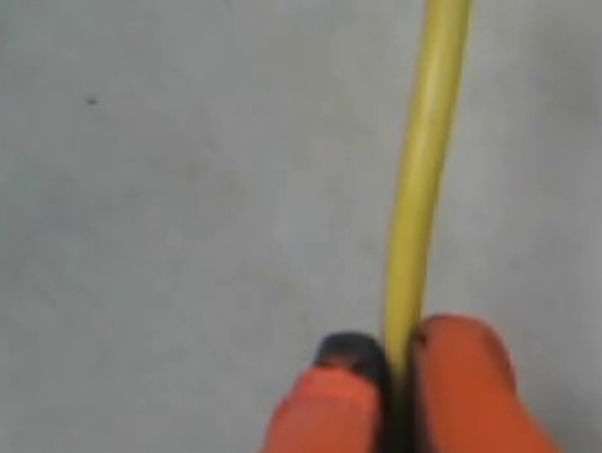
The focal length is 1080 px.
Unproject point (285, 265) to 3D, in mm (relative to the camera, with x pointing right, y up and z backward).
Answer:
(-2, -6, -164)

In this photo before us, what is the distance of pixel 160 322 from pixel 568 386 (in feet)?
0.202

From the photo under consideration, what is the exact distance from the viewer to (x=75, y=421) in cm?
16.9

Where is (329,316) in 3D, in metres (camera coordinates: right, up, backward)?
(0.004, -0.013, -0.164)

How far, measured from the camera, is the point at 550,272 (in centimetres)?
16.0

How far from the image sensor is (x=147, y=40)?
16.3 centimetres

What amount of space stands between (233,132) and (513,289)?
0.048 m

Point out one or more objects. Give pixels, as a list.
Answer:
- cable (436, 106)

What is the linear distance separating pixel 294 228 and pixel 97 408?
40mm

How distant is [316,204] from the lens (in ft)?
0.534

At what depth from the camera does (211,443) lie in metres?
0.167

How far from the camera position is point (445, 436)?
0.094 m

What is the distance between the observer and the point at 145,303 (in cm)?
16.7

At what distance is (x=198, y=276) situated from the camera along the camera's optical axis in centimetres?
16.6

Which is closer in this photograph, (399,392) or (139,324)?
(399,392)

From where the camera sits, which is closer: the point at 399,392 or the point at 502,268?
the point at 399,392
